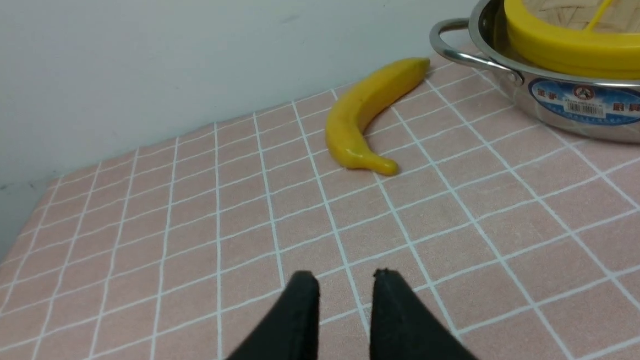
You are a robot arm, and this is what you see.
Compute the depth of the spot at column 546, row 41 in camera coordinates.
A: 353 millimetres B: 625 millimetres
A
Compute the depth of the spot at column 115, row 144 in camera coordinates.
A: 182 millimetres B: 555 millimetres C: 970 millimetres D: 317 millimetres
B
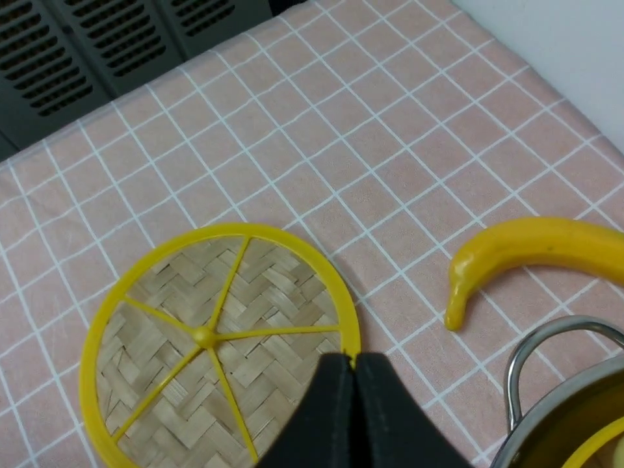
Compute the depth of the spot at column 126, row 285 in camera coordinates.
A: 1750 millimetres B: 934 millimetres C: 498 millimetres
C
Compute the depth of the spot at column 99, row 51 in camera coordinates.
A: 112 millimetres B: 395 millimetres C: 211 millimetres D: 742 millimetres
D
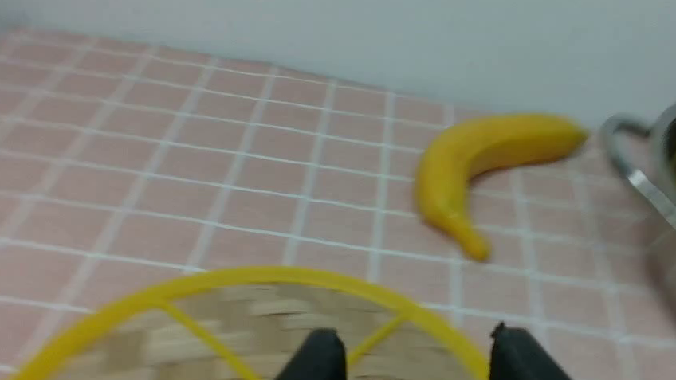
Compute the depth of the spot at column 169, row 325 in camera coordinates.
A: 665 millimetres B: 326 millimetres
B
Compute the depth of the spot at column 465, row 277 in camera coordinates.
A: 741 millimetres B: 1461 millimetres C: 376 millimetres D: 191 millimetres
C
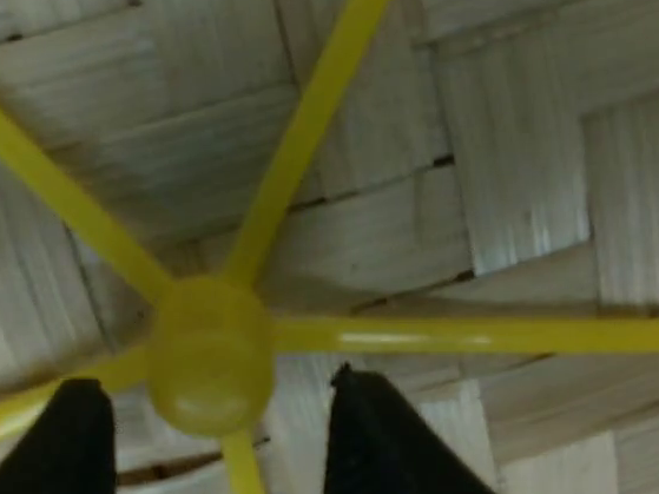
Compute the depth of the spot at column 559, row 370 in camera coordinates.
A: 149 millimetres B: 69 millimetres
A
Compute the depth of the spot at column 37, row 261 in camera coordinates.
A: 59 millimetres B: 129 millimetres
B
